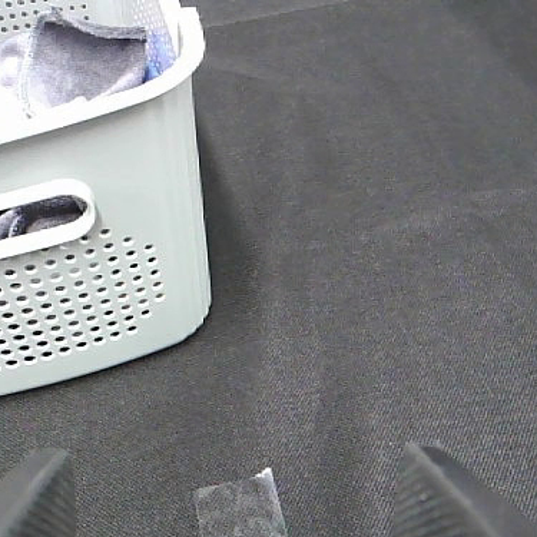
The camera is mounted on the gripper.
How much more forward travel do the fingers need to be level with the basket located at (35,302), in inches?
10.0 in
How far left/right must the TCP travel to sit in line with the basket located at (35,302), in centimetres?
10.1 cm to the left
